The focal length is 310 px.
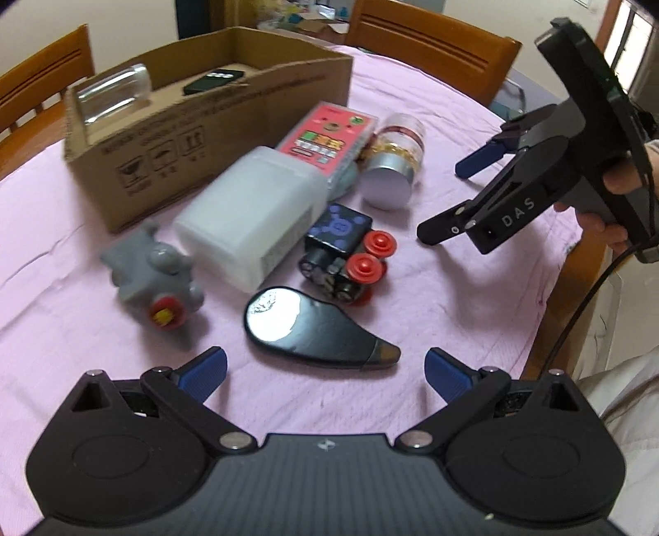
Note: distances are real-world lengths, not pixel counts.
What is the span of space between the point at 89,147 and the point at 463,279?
0.261 metres

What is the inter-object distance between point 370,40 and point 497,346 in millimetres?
675

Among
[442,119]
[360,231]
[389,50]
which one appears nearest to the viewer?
[360,231]

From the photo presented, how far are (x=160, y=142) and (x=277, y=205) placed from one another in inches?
3.84

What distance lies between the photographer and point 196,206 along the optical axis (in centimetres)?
16.0

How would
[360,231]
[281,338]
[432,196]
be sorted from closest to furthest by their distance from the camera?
[281,338]
[360,231]
[432,196]

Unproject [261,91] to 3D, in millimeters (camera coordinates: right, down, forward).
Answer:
(-48, -139, 196)

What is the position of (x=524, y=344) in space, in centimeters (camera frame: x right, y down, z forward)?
(13.5, 4.6, 17.4)

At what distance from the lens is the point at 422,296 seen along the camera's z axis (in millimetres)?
189

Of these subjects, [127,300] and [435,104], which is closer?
[127,300]

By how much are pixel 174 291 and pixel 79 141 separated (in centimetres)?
19.3

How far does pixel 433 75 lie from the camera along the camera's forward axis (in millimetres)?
489

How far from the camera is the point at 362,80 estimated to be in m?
0.365

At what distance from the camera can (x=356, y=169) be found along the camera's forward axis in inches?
8.74

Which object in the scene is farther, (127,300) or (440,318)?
(440,318)

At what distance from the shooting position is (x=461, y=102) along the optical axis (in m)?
0.374

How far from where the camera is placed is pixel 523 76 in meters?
1.096

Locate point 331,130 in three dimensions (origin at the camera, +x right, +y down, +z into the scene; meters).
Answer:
(0.004, -0.112, 0.216)

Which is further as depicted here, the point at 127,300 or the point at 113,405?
the point at 127,300

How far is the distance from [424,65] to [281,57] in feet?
1.183

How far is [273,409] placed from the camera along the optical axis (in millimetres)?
144

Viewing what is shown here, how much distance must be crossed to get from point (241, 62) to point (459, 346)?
1.481ft

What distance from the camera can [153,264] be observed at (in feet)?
0.410
